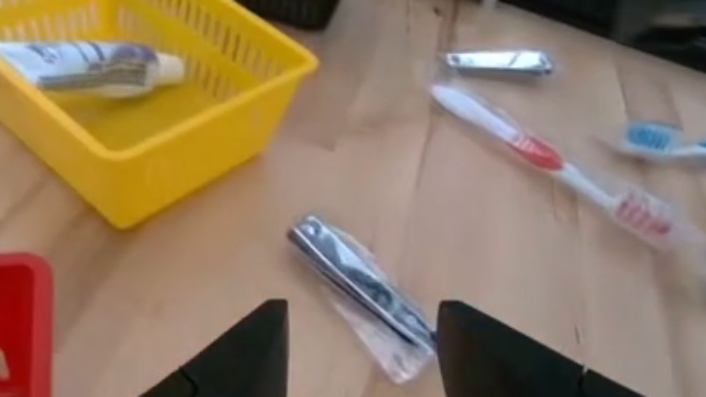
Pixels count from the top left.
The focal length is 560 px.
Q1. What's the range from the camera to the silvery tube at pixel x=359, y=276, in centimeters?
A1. It's about 23.4 cm away.

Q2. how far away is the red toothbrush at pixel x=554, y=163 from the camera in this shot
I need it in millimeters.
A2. Close to 329 mm.

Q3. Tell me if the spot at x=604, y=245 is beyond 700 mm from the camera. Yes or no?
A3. No

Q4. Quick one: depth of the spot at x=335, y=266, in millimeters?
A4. Maybe 233 mm.

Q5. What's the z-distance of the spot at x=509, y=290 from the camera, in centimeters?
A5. Roughly 26.5 cm.

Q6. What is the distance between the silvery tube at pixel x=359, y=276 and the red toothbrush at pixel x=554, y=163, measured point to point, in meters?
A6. approx 0.155 m

